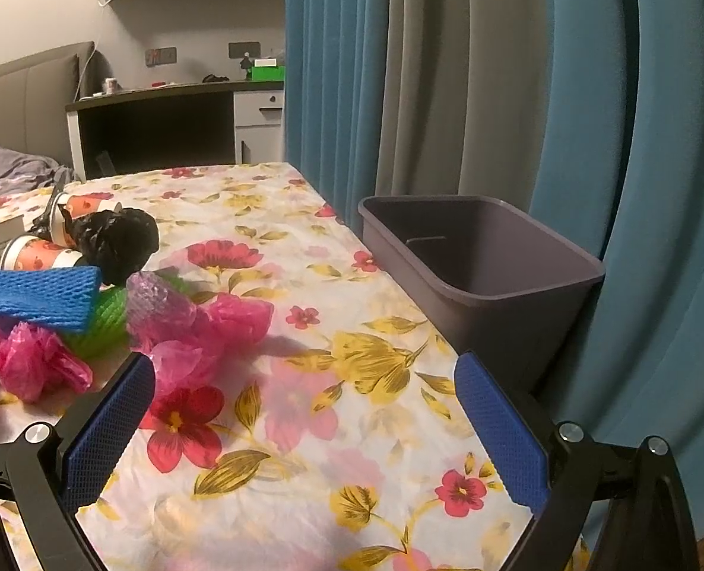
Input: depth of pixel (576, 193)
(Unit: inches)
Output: Approximately 14.7 in.
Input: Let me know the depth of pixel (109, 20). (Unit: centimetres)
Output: Approximately 122.5 cm.
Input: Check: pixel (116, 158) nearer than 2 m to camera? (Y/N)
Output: Y.
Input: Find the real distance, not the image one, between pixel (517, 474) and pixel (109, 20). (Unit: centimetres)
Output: Approximately 223.9 cm.
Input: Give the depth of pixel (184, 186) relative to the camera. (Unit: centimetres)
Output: Approximately 57.5 cm.
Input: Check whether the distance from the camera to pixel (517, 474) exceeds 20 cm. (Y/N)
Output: N.
